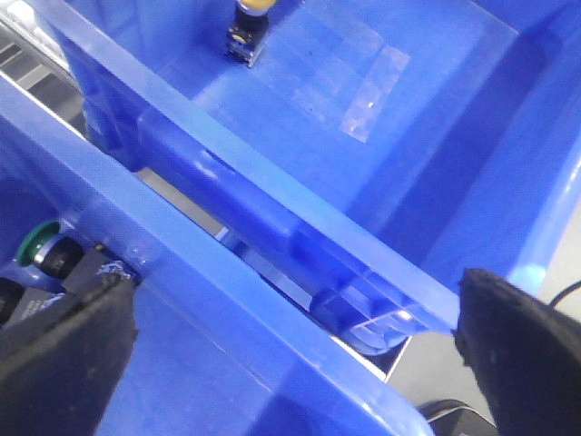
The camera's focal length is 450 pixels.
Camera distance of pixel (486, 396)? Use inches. Around 4.1 in.
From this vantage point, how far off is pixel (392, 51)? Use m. The camera is 0.505 m from pixel (392, 51).
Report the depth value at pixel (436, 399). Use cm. It's about 112.1 cm away.
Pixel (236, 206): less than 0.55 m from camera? yes
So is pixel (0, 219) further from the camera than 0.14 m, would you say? yes
